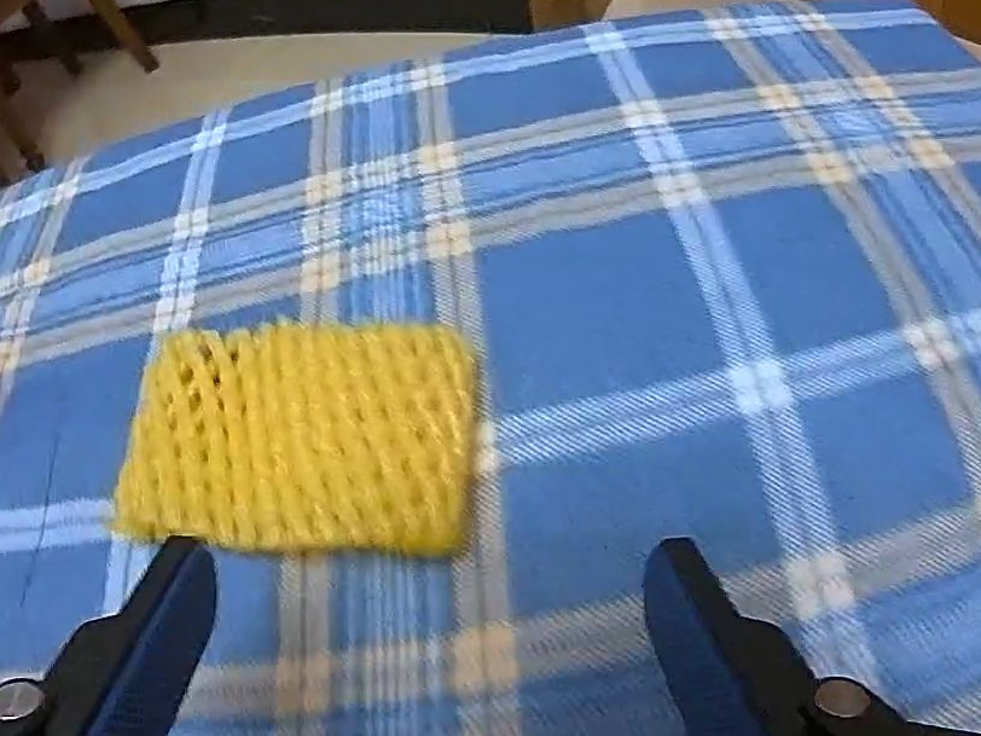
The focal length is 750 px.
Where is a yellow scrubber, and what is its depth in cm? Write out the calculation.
Pixel: (261, 462)
Opposite edges: (292, 550), (297, 325)
Size in the image = √((297 - 292)² + (550 - 325)²) = 225 px
Real size ≈ 5.1 cm
Depth = focal length · real size / size in the image = 750 · 5.1 / 225 = 17.0 cm
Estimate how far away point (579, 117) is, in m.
0.227
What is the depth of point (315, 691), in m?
0.137
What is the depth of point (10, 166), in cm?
142.8
